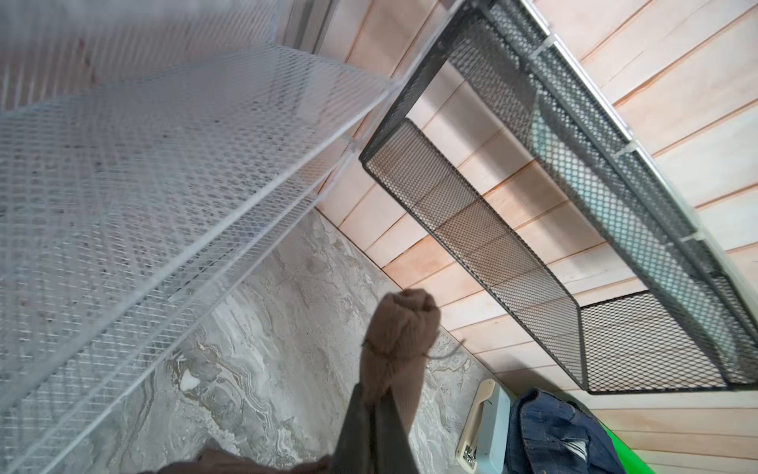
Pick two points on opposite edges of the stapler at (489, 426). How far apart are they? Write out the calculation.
Real span ~ 7.0 cm
Endpoints: (465, 424), (507, 429)
Apparent span = sqrt((507 - 465)**2 + (429 - 424)**2) = 42 px
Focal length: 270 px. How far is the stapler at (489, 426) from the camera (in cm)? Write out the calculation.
Distance = focal length * real span / apparent span = 270 * 7.0 / 42 = 45.0 cm
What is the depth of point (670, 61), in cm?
22.0
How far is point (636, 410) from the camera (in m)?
0.49
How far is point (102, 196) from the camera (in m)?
0.10
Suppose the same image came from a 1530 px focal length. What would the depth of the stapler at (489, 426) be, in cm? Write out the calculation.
Distance = focal length * real span / apparent span = 1530 * 7.0 / 42 = 255.0 cm
